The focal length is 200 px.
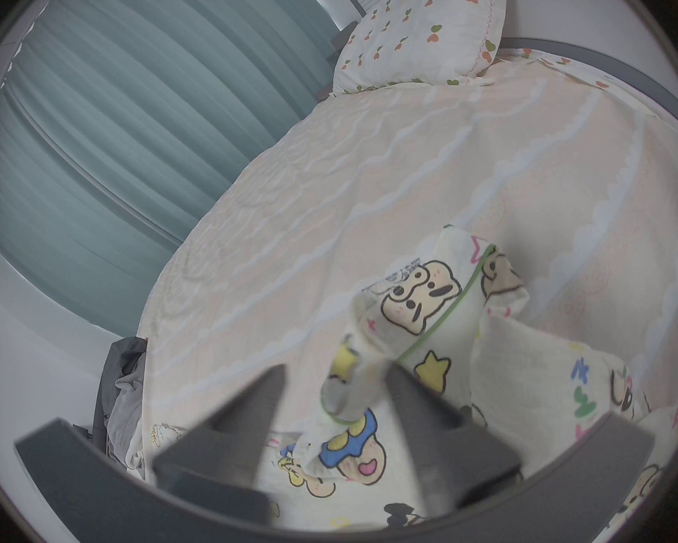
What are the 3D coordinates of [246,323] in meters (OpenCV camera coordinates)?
(-0.107, 0.061, 0.217)

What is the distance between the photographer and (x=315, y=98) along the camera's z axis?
3.123ft

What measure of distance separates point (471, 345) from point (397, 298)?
2.04 inches

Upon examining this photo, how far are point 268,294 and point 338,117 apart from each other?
1.571 ft

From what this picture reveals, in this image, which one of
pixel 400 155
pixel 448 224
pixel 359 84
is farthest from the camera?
pixel 359 84

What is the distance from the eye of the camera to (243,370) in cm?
18.2

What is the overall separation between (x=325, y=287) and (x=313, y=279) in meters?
0.023

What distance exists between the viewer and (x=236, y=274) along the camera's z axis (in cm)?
29.5

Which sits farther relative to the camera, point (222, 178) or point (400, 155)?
point (222, 178)

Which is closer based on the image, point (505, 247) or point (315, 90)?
point (505, 247)

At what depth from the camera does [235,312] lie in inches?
9.53

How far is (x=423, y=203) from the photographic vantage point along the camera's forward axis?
15.4 cm

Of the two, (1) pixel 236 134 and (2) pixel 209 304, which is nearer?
(2) pixel 209 304

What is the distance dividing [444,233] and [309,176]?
27.2 centimetres

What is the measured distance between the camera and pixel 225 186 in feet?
3.549

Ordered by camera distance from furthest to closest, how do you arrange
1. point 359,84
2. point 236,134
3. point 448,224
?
point 236,134 → point 359,84 → point 448,224

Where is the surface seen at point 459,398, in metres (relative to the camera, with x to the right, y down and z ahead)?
(0.054, 0.057, 0.073)

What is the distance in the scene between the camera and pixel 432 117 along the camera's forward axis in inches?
8.16

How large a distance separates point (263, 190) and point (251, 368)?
16.63 inches

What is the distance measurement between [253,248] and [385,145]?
249mm

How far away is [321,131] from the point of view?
0.440 m

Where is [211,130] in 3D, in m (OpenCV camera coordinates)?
(-0.717, -0.794, 0.842)

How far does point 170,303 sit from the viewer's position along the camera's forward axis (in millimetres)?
505
